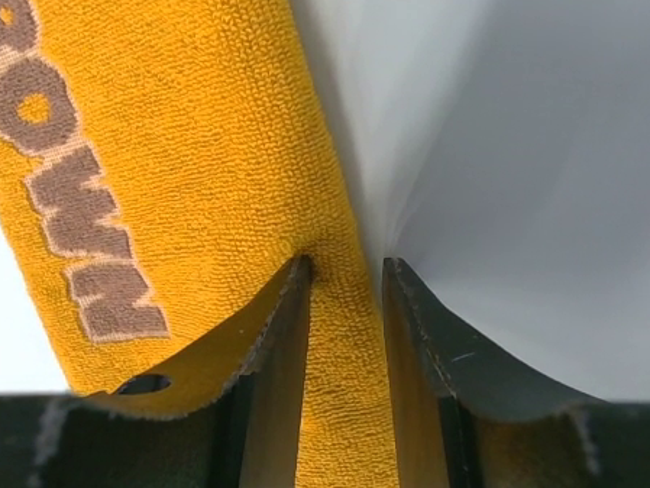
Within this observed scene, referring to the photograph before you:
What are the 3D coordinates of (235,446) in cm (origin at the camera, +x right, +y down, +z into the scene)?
(-1.1, 2.6, 7.2)

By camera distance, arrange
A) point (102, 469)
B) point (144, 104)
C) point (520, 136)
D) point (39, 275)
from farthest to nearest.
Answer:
point (39, 275) → point (144, 104) → point (520, 136) → point (102, 469)

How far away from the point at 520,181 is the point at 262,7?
7.5 cm

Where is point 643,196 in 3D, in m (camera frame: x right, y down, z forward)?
(0.067, -0.010, 0.117)

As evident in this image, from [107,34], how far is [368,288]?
10.0 cm

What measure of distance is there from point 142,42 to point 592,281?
129 mm

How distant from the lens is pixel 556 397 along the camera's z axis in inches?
2.62

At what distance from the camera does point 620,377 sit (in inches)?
5.16

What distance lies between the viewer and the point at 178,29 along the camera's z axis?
14.7cm

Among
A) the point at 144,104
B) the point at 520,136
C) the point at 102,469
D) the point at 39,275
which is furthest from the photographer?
the point at 39,275

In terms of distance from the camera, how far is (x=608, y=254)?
0.407 feet

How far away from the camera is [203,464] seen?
60 mm

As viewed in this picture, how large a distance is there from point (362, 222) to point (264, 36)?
53 mm

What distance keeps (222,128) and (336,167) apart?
0.032 meters

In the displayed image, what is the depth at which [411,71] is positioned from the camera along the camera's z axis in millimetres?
133

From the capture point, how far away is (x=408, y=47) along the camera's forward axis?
0.433 ft

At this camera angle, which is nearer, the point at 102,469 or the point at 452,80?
the point at 102,469

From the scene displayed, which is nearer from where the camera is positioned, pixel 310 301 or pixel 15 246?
pixel 310 301

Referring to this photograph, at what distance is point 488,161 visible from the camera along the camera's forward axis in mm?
130

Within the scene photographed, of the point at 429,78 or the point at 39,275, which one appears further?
the point at 39,275

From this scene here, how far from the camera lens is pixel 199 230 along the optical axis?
16.5cm

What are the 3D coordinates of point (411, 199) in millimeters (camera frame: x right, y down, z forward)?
(22, -11, 142)
